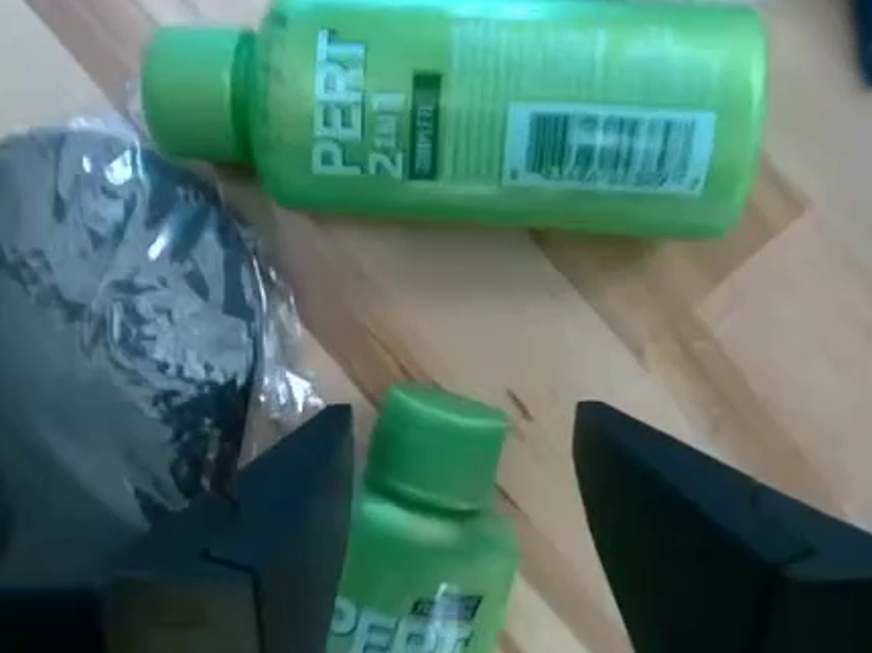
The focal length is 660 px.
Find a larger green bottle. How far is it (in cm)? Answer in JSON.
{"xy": [483, 98], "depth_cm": 10.3}
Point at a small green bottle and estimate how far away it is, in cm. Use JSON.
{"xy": [420, 536], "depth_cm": 10.6}
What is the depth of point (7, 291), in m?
0.126
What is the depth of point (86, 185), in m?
0.124
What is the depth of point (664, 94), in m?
0.102
